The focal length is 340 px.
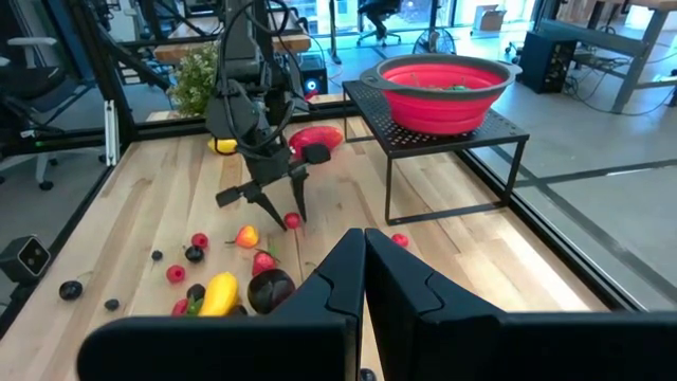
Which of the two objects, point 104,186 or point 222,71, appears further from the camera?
point 104,186

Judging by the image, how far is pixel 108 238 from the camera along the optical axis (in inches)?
21.52

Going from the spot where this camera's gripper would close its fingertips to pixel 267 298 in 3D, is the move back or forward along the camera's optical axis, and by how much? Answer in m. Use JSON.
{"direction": "forward", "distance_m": 0.287}

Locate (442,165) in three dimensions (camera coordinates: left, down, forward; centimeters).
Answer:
(-21.6, -5.0, 69.3)

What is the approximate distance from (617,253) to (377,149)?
147.3 centimetres

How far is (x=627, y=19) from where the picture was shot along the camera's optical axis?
2723mm

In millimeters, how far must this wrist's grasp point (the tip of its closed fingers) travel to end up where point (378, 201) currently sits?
499

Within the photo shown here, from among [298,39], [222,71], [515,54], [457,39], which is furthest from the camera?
[457,39]

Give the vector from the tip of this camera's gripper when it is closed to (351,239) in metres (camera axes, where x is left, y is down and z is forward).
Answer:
(0.006, -0.005, -0.013)

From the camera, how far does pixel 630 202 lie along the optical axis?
72.08 inches

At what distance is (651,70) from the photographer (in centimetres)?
266.5

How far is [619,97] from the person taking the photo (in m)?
2.59

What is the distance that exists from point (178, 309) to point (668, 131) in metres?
3.33

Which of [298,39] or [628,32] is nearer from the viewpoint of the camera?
[298,39]

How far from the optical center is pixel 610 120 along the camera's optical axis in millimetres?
2645

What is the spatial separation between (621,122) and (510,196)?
283.5 cm

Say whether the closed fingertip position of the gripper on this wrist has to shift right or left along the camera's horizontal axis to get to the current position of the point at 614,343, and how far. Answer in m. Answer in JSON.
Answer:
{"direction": "right", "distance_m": 0.019}

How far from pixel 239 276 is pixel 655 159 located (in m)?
2.76

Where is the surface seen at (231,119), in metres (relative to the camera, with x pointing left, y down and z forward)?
(0.132, -0.090, 0.434)

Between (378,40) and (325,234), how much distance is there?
4.08m

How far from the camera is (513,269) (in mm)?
464

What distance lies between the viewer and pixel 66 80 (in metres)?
2.61

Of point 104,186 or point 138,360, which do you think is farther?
point 104,186

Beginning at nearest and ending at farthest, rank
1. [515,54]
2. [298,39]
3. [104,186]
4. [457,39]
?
[104,186], [298,39], [515,54], [457,39]

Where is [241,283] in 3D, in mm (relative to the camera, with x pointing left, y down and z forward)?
(126, 124, 463)

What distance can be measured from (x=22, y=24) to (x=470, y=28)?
4.99 meters

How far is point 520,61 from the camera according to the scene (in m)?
3.16
